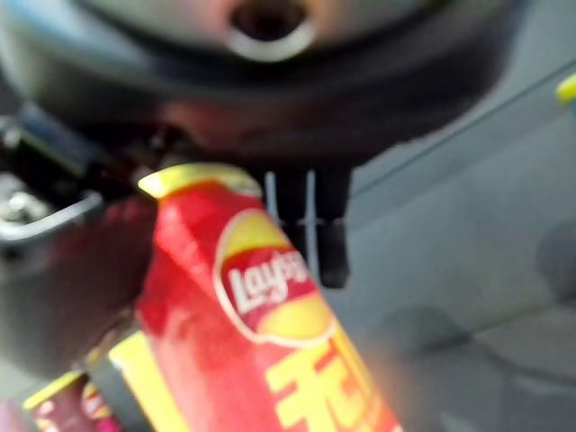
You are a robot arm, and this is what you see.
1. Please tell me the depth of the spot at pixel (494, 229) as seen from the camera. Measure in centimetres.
29
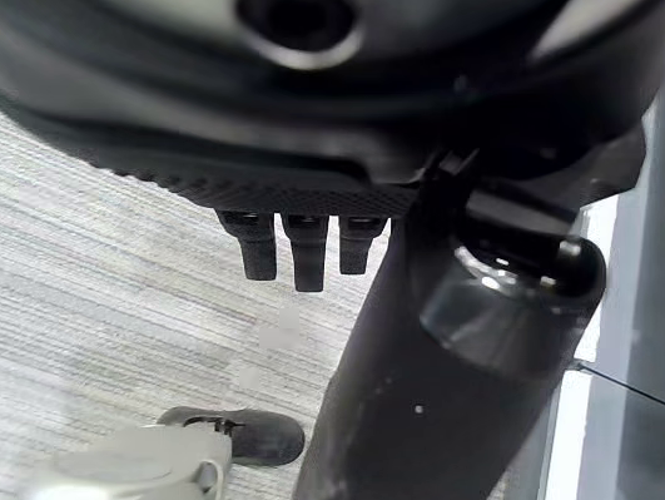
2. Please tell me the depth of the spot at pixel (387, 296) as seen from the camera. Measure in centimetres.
7
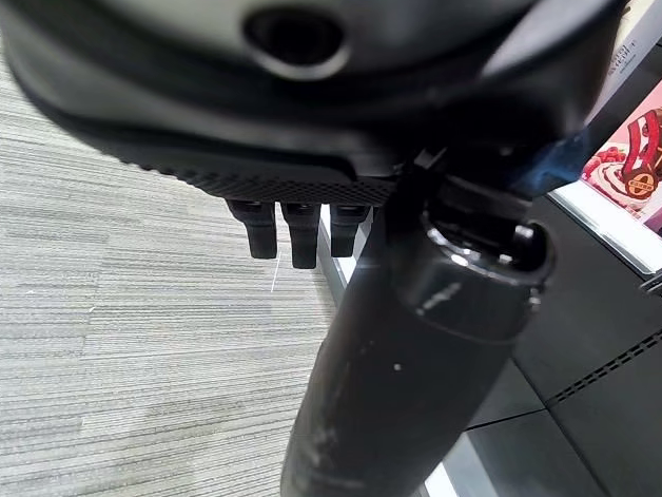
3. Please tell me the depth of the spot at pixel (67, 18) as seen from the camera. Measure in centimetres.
4
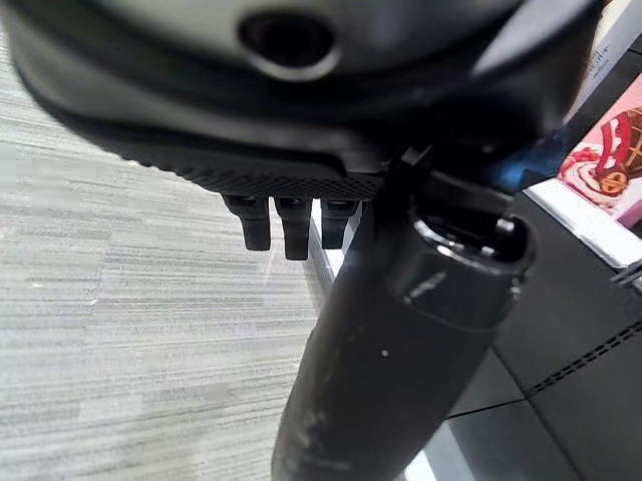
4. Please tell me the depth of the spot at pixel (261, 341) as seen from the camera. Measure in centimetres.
65
